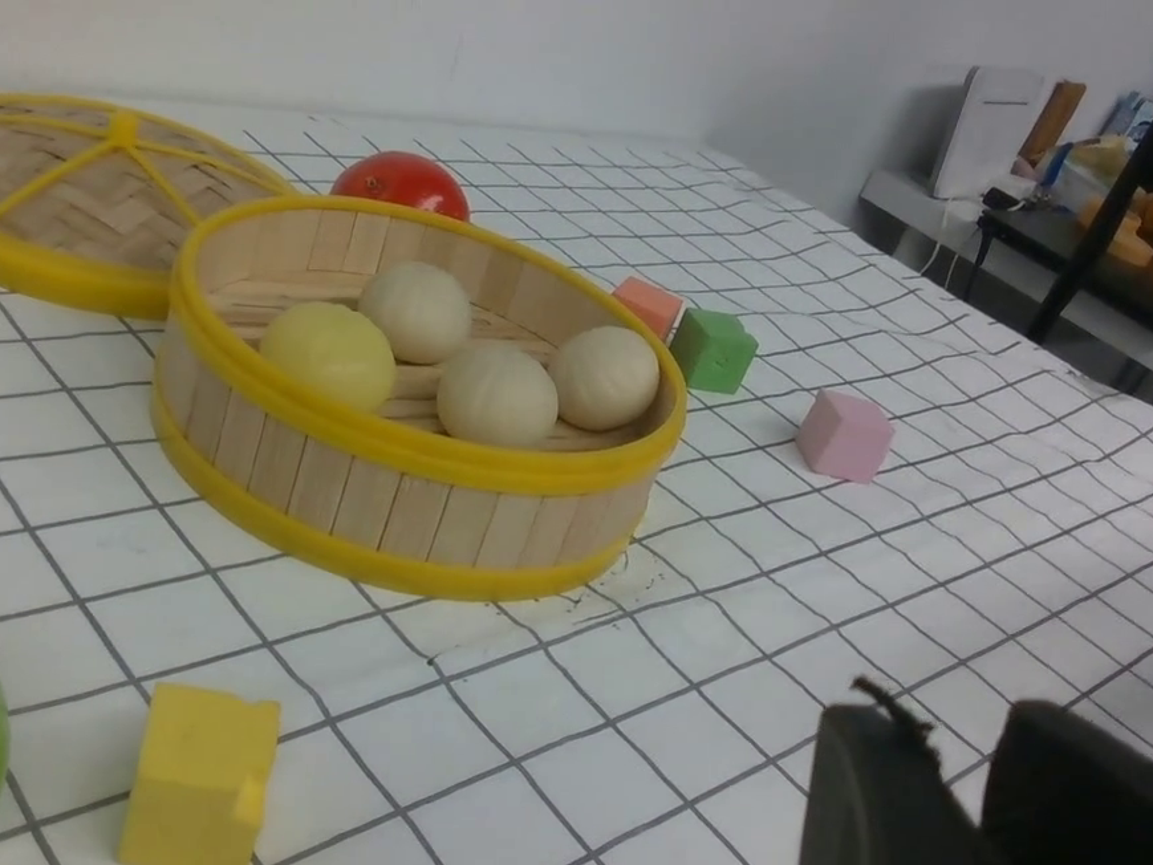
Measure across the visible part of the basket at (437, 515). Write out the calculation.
Actual span ≈ 19.5 cm
Edges: (168, 321), (651, 482)
Span in pixels = √((651 - 168)² + (482 - 321)²) = 509 px
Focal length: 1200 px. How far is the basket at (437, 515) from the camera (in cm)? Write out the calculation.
Distance = focal length × actual span / span in pixels = 1200 × 19.5 / 509 = 46.0 cm
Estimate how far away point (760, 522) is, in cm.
57.2
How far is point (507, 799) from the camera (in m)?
0.373
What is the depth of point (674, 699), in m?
0.436
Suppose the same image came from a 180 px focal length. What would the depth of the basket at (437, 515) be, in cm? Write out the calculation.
Distance = focal length × actual span / span in pixels = 180 × 19.5 / 509 = 6.9 cm
